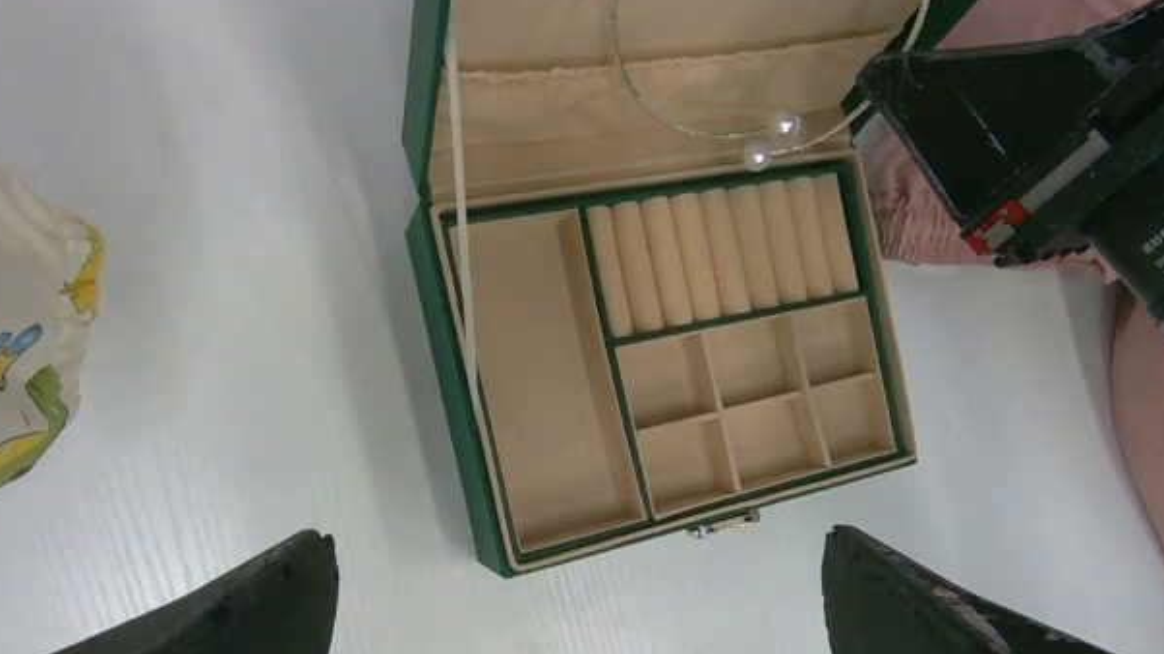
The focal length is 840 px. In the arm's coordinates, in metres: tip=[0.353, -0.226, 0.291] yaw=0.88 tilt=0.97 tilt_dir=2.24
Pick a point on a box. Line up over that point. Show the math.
Box: pixel (679, 387)
Going straight down, the gripper lands at: (413, 514)
Offset right in the image ≈ 0.122 m
Offset up in the image ≈ 0.061 m
Image right, in the arm's axes = (cos(yaw), sin(yaw)) = (cos(0.88), sin(0.88)) = (0.637, 0.771)
Image up, in the arm's axes = (-sin(yaw), cos(yaw)) = (-0.771, 0.637)
Move = offset right × image right + offset up × image up = 0.122 × (0.637, 0.771) + 0.061 × (-0.771, 0.637) = (0.031, 0.133) m
New position = tip + move = (0.353, -0.226) + (0.031, 0.133) = (0.384, -0.093) m
Distance to move = √(0.031² + 0.133²) = 0.137 m
Lined up before moving (within 0.02 m)? 0.137 ≥ 0.02, so no
